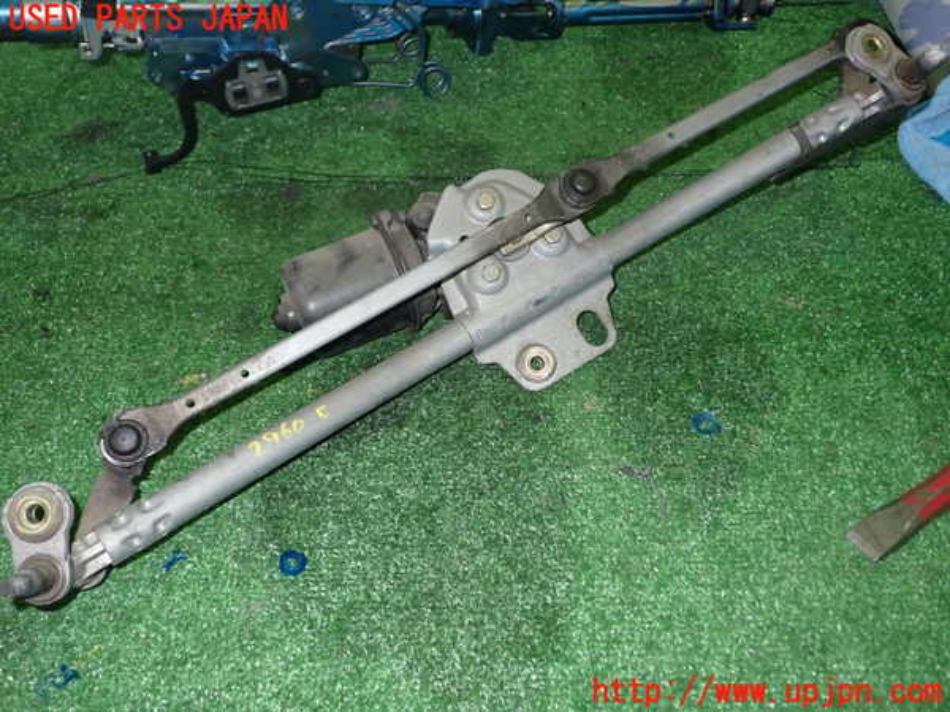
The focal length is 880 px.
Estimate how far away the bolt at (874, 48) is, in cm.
68.4
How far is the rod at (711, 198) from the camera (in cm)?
62.4
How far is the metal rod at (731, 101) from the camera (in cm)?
63.8
